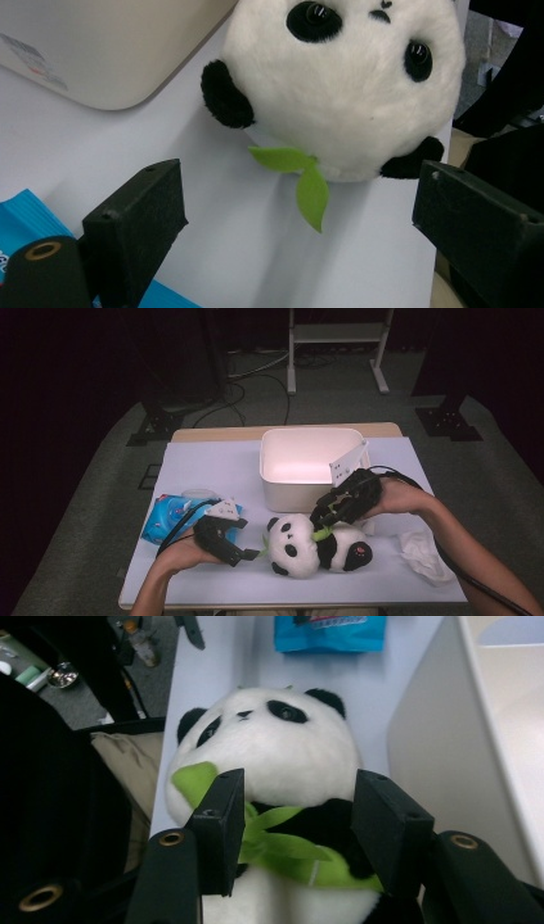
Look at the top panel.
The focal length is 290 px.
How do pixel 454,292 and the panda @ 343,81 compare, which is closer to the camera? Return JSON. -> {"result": "panda @ 343,81"}
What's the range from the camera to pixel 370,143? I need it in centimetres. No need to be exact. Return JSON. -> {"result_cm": 13}
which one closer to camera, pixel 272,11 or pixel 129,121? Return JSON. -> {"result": "pixel 272,11"}
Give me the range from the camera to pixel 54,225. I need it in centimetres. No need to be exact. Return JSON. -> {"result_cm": 14}
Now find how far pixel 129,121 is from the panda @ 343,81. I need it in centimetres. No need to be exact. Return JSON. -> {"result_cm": 15}
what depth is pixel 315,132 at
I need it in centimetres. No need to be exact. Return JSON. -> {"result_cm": 13}
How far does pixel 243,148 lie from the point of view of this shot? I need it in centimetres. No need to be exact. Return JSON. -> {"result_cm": 20}
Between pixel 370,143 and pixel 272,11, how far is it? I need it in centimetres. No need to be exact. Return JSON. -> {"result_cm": 8}
